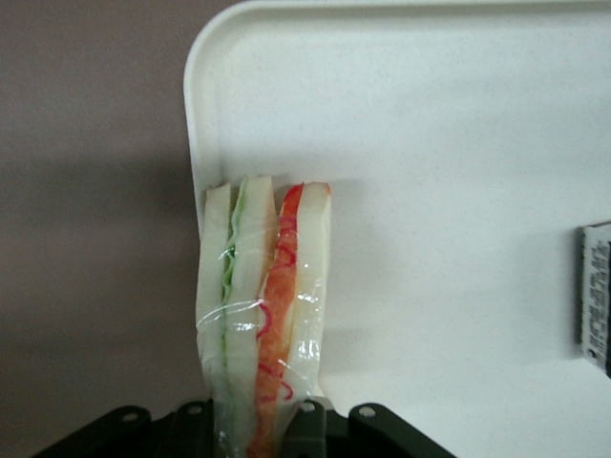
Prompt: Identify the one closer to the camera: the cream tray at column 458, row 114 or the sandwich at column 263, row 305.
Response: the sandwich

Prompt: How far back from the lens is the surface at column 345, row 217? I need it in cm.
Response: 17.9 cm

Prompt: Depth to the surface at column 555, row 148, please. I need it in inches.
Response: 6.9 in

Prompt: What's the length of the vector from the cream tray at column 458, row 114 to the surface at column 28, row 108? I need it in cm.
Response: 19.2 cm

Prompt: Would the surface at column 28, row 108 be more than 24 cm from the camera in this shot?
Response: no

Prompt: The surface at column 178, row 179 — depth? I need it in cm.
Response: 17.3 cm

